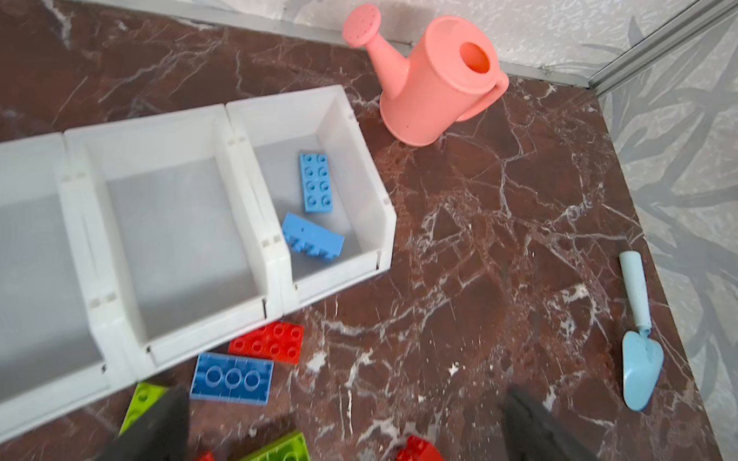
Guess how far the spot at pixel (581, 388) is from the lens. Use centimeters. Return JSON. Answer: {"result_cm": 48.8}
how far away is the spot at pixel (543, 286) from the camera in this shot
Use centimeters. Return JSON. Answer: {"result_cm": 50.7}
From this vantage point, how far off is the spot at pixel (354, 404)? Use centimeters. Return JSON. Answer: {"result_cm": 37.0}
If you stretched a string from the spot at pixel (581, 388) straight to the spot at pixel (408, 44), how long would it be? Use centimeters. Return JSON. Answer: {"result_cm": 50.3}
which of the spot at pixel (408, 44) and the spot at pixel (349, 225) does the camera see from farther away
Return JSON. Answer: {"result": "spot at pixel (408, 44)"}
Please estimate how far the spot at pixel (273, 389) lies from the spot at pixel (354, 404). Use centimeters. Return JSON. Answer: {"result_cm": 8.2}
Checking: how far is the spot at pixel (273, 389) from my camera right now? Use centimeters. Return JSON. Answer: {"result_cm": 34.3}
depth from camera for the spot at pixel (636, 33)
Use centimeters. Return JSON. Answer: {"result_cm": 62.3}
